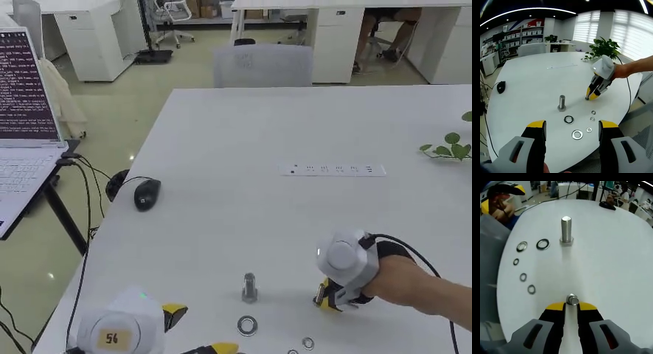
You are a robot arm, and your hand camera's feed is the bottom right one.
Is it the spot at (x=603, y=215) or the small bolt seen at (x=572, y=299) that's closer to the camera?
The small bolt seen at (x=572, y=299).
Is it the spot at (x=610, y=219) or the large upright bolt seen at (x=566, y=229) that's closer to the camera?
The large upright bolt seen at (x=566, y=229).
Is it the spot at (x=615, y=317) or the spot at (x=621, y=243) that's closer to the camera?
The spot at (x=615, y=317).
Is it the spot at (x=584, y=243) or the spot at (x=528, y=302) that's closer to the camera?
The spot at (x=528, y=302).
